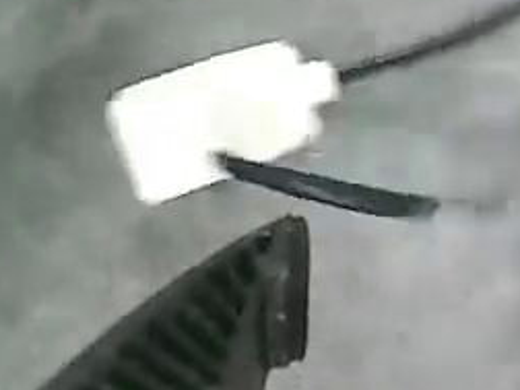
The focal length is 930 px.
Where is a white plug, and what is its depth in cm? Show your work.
Position in the image: (244, 102)
Endpoints: (123, 152), (335, 75)
Size in the image = sqrt((335 - 123)^2 + (152 - 75)^2) = 226 px
Actual size ≈ 6.2 cm
Distance from the camera = focal length * actual size / size in the image = 930 * 6.2 / 226 = 25.5 cm
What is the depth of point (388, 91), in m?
0.263
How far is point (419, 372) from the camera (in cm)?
27.5
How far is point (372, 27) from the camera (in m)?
0.260
